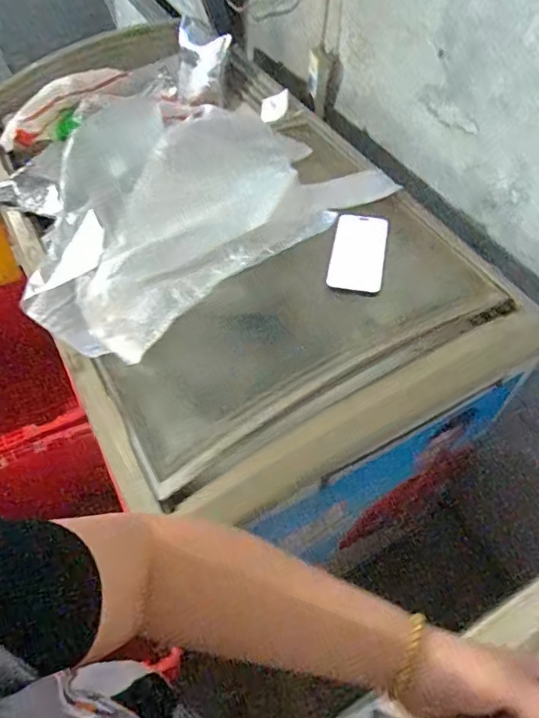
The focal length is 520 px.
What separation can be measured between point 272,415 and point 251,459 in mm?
60

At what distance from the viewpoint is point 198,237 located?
817mm

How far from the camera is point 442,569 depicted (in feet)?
3.281

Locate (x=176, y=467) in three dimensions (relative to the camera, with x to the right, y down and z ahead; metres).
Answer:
(-0.119, 0.138, 0.669)

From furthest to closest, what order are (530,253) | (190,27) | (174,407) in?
(190,27), (530,253), (174,407)

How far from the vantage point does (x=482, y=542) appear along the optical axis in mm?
982

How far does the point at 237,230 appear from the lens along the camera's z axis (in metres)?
0.810

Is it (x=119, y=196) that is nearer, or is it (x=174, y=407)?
(x=174, y=407)

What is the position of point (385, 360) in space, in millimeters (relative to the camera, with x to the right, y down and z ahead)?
(153, 2, 686)

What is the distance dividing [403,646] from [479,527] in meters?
0.752

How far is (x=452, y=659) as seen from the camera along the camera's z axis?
31.3cm

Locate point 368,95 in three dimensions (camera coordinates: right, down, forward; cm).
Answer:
(22.3, -59.3, 117.6)

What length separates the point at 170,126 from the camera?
3.048ft

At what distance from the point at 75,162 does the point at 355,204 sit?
1.641 ft

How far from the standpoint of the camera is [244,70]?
1.171m

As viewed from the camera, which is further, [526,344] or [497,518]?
[497,518]

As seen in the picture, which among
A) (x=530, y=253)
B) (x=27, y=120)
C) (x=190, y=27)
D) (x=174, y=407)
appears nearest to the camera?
(x=174, y=407)

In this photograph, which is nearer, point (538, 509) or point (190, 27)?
point (538, 509)

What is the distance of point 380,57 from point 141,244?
69.1 centimetres

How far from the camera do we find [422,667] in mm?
315

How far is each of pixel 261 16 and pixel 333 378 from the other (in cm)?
126.5

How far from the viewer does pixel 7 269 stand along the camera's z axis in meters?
1.510

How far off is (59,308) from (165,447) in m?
0.324
